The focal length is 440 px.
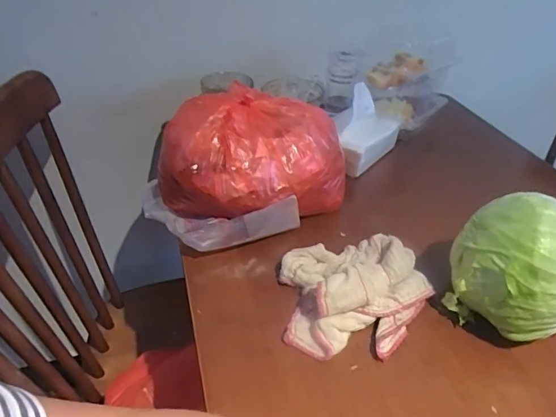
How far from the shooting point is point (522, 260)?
387mm

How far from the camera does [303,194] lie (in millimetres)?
529

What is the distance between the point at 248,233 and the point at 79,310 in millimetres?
409

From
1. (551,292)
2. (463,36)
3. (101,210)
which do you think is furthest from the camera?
(101,210)

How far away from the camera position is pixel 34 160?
25.36 inches

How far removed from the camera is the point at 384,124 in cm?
68.4

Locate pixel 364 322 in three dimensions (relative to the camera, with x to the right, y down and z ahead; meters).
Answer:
(0.087, 0.115, 0.439)

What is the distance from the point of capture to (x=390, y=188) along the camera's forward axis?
70.3cm

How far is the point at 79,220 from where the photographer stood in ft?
2.550

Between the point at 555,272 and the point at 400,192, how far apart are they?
343 millimetres

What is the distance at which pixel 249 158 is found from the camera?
49.9 cm

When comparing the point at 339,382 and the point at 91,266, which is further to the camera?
the point at 91,266

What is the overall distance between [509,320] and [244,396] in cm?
25.5

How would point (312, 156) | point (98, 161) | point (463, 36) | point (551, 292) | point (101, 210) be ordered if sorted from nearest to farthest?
point (551, 292) → point (312, 156) → point (463, 36) → point (98, 161) → point (101, 210)

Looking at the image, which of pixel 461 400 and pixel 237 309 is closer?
pixel 461 400

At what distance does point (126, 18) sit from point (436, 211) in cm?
56.3

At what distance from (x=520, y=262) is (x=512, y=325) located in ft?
0.213

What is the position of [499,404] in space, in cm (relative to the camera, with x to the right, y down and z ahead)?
(19.4, 17.2, 38.2)

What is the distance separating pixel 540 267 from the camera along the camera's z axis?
0.380 meters

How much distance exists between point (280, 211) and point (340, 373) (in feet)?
0.646

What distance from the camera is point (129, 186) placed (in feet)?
3.452

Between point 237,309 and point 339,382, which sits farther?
point 237,309

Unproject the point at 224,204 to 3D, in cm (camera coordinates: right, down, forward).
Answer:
(-6.3, -0.4, 51.1)
